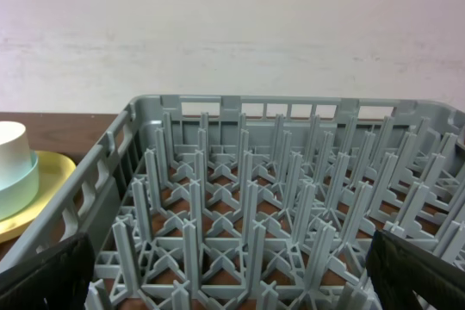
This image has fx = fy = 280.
1. From the tips of the fingers, how far forward along the approach axis is the large grey plastic rack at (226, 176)? I need it in inches. Format: JSON
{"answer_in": 11}
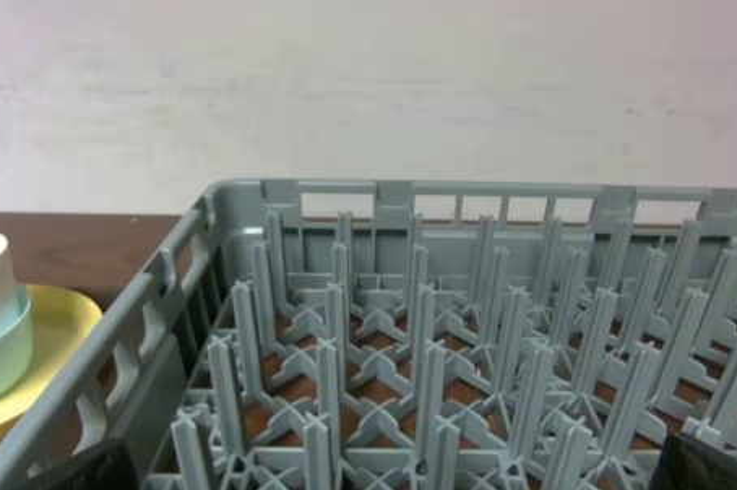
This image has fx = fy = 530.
2. From the tips of the fingers, how far forward along the approach axis is the large grey plastic rack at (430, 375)? I need it in inches. Format: JSON
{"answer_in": 6}
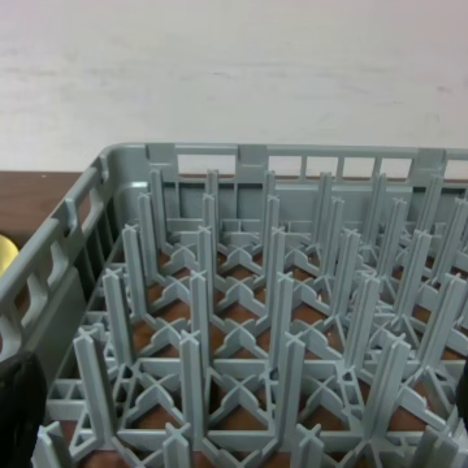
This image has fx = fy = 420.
3. From the tips of the fingers, how far forward along the approach axis is the large grey plastic rack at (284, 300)? I need it in inches. Format: JSON
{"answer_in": 6}
